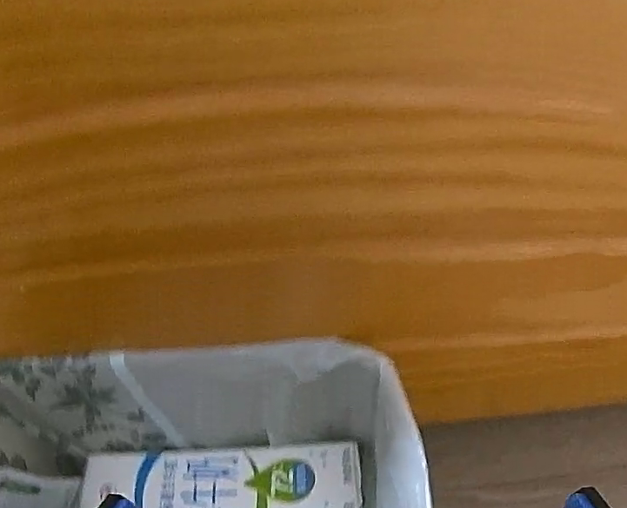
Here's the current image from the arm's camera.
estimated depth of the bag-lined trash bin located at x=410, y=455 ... 8.7 inches
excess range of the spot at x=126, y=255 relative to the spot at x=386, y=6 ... 3.0 inches
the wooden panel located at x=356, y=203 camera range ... 8.5 inches
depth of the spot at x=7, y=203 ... 7.9 inches
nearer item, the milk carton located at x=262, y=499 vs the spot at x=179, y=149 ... the spot at x=179, y=149
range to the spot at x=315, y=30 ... 6.3 inches
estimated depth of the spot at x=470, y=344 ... 11.6 inches
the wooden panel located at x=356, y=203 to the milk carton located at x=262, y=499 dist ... 7.7 inches
